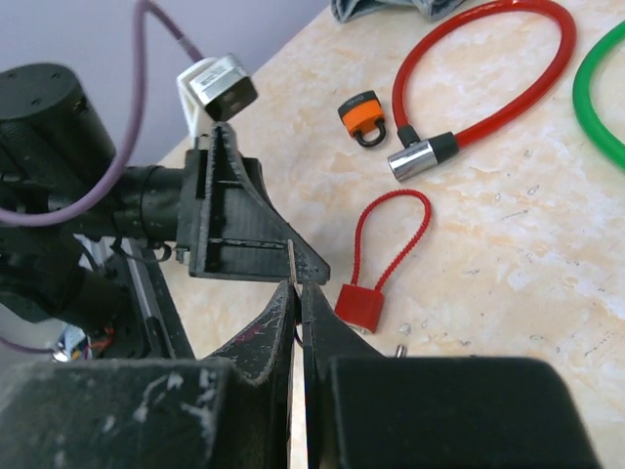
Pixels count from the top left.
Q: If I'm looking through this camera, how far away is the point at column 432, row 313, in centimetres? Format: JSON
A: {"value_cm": 28.0}
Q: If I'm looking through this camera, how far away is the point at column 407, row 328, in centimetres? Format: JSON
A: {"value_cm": 28.3}
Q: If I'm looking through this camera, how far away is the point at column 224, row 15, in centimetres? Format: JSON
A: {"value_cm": 63.3}
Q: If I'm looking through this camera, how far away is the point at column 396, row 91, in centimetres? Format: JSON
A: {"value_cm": 41.3}
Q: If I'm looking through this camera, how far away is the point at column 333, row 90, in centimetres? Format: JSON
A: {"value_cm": 49.9}
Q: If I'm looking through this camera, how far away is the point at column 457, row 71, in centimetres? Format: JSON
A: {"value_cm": 40.4}
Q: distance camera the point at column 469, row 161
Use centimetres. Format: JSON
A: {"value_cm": 33.5}
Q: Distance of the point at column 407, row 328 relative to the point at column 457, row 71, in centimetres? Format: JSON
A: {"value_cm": 28.5}
